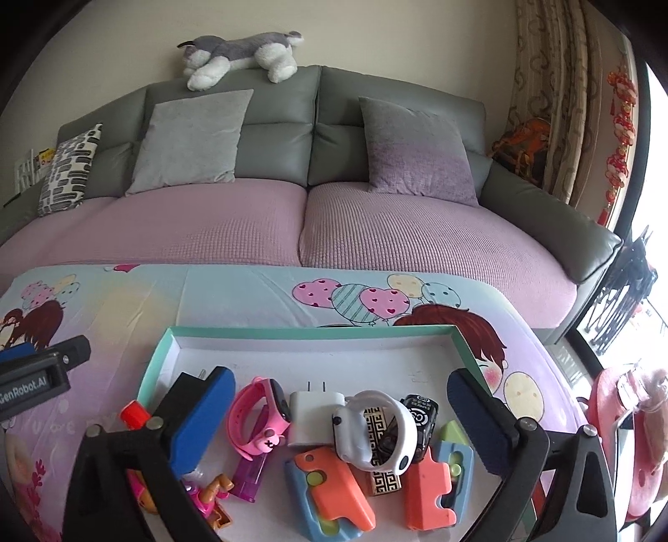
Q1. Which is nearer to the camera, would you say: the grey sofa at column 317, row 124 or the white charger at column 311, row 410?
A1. white charger

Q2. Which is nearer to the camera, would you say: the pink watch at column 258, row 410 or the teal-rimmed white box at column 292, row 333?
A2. pink watch

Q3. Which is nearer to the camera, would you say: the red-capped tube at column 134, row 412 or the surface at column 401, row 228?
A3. red-capped tube at column 134, row 412

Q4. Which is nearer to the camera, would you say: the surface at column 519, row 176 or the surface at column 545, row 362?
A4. surface at column 545, row 362

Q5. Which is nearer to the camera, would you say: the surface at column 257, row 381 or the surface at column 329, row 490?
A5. surface at column 329, row 490

